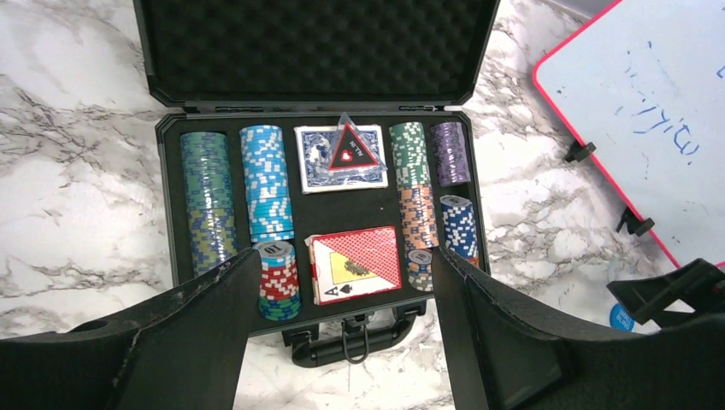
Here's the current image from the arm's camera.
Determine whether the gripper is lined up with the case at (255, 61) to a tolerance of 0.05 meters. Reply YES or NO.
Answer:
NO
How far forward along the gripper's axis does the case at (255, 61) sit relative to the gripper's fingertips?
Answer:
24.6 centimeters
